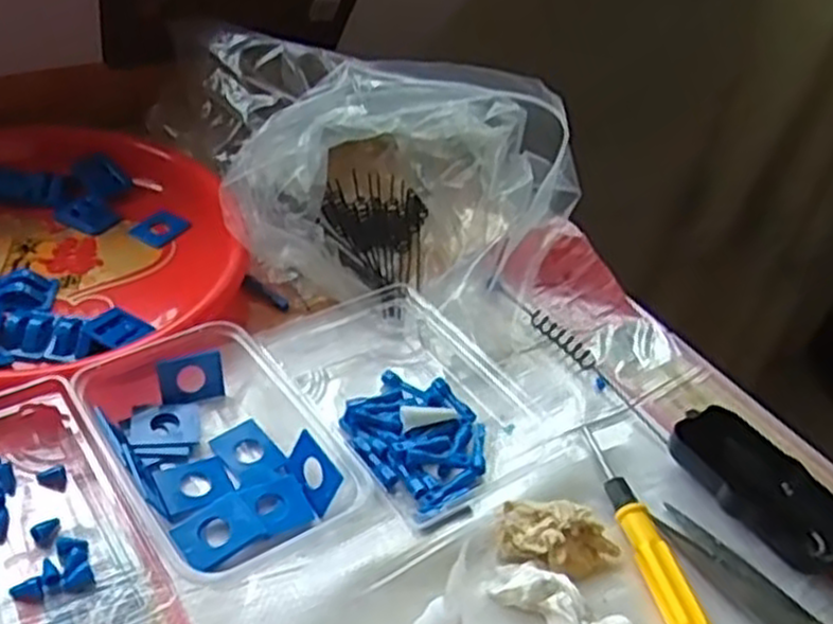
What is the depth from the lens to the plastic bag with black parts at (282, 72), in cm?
62.8
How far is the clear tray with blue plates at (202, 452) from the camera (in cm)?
46.7
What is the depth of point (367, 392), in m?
0.498
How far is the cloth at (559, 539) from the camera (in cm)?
43.5
